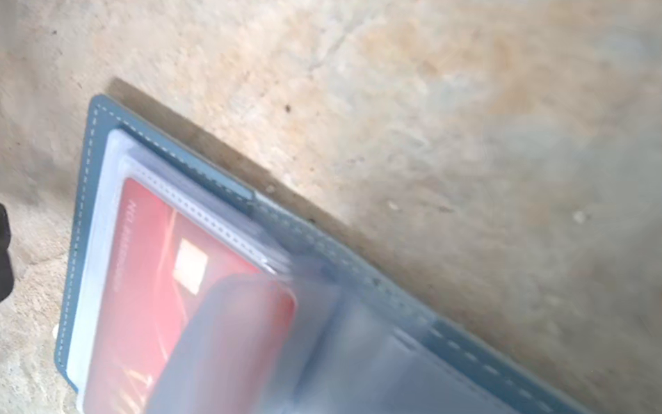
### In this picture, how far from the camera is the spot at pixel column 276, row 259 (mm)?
Roughly 98 mm

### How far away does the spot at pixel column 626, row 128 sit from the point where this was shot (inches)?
Roughly 3.3 in

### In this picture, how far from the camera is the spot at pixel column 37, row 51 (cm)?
Roughly 13.8 cm

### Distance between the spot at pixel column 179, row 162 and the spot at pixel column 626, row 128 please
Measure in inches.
Roughly 3.3 in

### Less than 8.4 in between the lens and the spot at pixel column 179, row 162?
Yes

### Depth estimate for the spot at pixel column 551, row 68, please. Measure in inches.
Roughly 3.4 in

